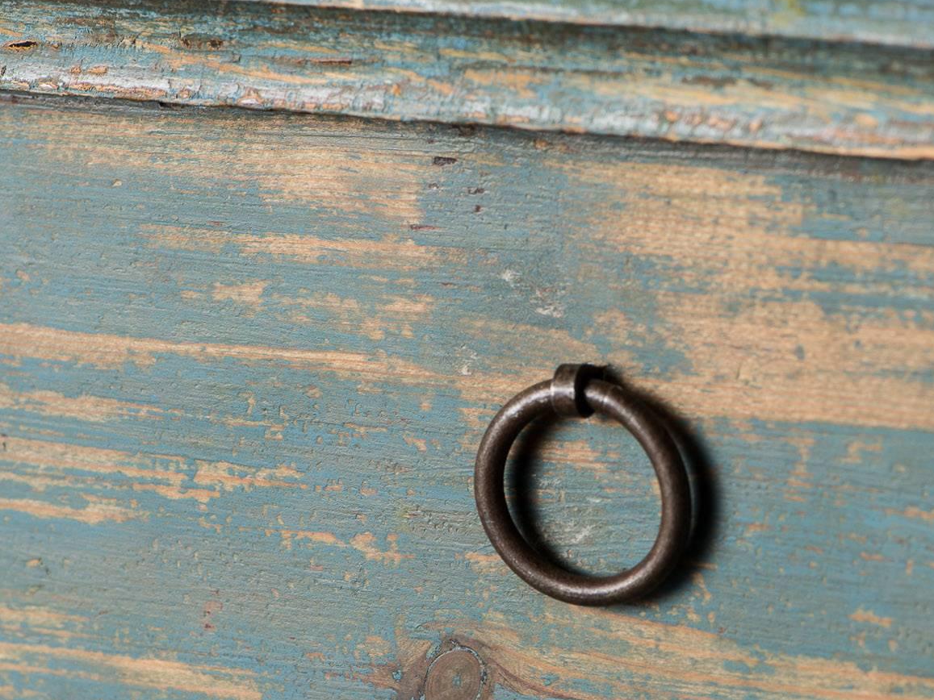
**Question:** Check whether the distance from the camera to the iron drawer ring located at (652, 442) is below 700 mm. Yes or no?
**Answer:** yes

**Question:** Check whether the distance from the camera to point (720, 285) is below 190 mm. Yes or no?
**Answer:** no

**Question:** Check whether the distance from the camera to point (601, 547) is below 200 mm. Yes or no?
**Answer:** no

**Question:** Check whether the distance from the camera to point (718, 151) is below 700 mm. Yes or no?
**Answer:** yes

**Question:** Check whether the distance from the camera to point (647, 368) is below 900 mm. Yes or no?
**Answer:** yes

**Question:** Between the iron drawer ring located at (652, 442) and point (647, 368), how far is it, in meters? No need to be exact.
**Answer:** 0.02 m

